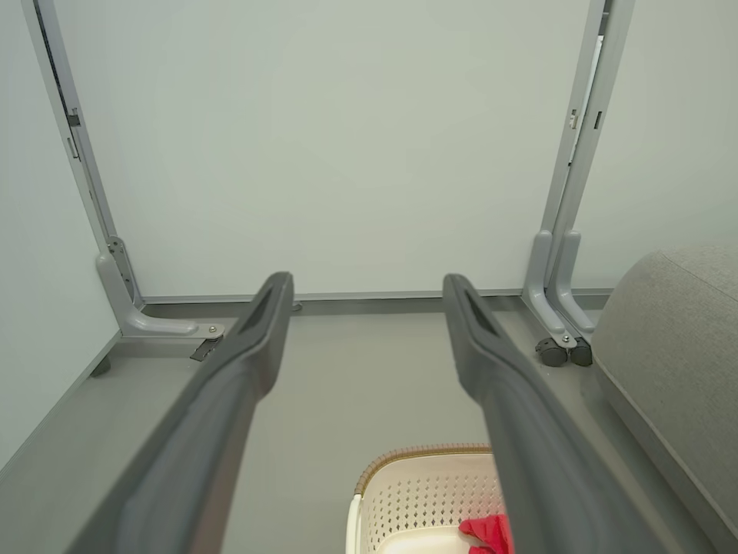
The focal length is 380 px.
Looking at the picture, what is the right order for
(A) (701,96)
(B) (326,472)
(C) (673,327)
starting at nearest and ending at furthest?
(C) (673,327) → (B) (326,472) → (A) (701,96)

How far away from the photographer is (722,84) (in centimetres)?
77.8

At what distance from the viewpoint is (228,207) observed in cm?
84.6

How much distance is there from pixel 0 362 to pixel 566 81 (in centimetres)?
111.2

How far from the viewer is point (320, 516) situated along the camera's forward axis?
556mm

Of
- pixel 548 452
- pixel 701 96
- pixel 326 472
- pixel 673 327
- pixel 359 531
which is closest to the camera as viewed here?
pixel 548 452

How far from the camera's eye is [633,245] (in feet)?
3.127

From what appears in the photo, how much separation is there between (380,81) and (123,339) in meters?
0.794

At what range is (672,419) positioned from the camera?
1.717 feet

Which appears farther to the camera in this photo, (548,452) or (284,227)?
(284,227)

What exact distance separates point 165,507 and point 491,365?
70mm

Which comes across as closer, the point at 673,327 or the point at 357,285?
the point at 673,327

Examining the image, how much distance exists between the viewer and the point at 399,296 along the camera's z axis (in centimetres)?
98.9

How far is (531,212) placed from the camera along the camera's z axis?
902 mm

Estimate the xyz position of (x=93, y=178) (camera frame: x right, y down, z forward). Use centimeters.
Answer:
(-59.6, -21.3, 77.8)

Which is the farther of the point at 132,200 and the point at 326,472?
the point at 132,200

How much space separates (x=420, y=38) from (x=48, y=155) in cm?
69.8

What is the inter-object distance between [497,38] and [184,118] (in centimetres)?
63.7

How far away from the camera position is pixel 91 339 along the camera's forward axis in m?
0.710

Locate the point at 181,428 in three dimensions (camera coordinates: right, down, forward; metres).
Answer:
(-0.034, 0.027, 0.064)

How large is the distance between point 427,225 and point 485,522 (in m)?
0.611

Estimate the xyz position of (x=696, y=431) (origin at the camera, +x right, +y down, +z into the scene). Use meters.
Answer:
(0.442, 0.207, 0.483)

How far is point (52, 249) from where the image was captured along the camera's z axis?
2.014ft
